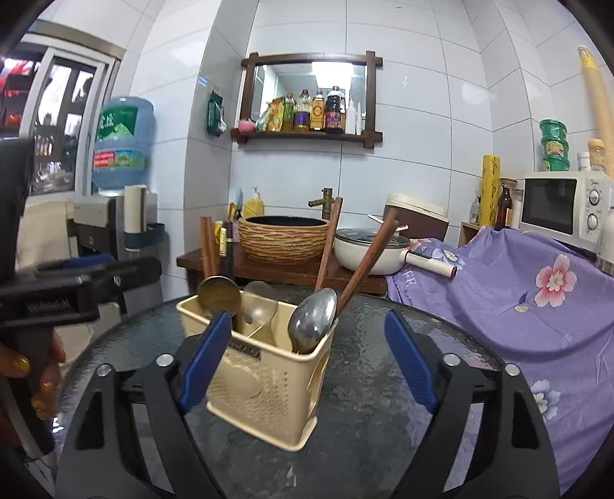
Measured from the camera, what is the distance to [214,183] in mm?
1082

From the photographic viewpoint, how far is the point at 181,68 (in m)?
0.729

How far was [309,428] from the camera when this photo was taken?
222 mm

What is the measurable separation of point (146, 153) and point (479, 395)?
119.1 centimetres

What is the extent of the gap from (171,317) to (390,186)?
1.090 metres

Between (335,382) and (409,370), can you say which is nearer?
(409,370)

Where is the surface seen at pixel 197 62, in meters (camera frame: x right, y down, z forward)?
(-0.482, -0.820, 0.717)

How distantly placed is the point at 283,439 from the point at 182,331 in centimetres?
30.9

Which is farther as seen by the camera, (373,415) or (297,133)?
(297,133)

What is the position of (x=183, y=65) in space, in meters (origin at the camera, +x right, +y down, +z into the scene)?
(-0.561, -0.832, 0.726)

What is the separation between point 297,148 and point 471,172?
37.97 inches

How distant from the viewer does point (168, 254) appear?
922 mm

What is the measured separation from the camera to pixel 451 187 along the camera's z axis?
3.474 ft

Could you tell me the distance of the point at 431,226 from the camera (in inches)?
35.11

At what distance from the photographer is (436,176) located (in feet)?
3.485

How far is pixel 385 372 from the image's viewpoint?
33.3 centimetres

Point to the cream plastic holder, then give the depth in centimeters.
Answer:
(265, 388), 17.6 centimeters

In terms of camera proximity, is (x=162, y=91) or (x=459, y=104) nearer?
(x=162, y=91)
